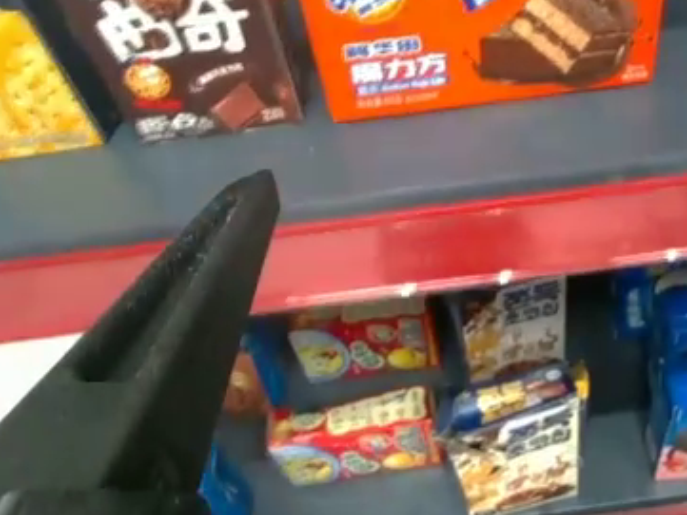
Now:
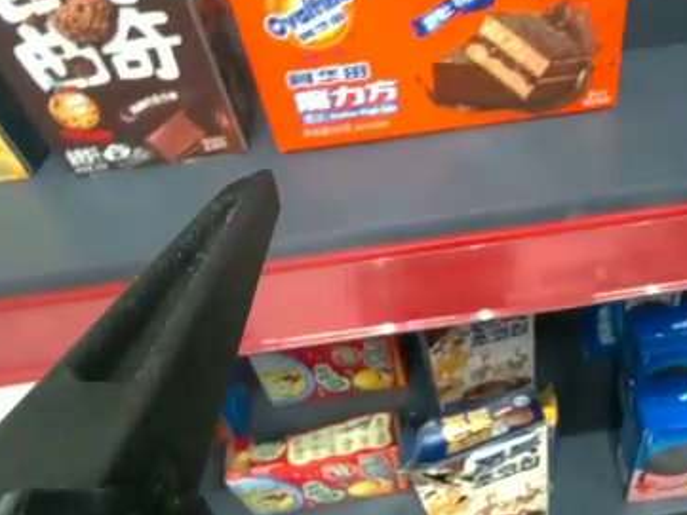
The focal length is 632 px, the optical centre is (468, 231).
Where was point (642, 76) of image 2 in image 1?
[680, 53]
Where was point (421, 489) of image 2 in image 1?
[456, 458]
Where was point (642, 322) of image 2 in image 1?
[672, 303]
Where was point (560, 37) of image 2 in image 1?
[602, 12]
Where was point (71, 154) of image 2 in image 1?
[143, 123]
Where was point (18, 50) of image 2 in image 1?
[100, 23]
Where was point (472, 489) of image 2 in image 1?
[506, 459]
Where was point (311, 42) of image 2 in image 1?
[368, 16]
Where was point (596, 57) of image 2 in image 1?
[636, 33]
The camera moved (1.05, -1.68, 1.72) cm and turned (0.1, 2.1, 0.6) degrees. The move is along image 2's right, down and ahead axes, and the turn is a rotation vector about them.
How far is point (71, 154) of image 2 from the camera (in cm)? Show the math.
Same point in image 1: (143, 123)
Lens distortion: small
With the camera's turn undone = (143, 123) rotated by (-0.1, -2.1, -0.6) degrees = (112, 126)
Disparity in x = 112 - 71 = 41 px
Pixels from centre = 112 - 468 = -356 px
Depth = (focal length * move right - pixels from centre * move ahead) / disparity = (632 * 1.05 - (-356) * 1.72) / 41 = (663.6 - (-612.32)) / 41 = 1275.92 / 41 = 31.1 cm
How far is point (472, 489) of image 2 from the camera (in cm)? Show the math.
Same point in image 1: (506, 459)
Lens distortion: small
With the camera's turn undone = (506, 459) rotated by (-0.1, -2.1, -0.6) degrees = (485, 460)
Disparity in y = 460 - 489 = -29 px
Pixels from centre = 460 - 231 = 229 px
Depth = (focal length * move down - pixels from centre * move ahead) / disparity = (632 * (-1.68) - 229 * 1.72) / (-29) = (-1061.76 - 393.88) / (-29) = -1455.64 / (-29) = 50.2 cm
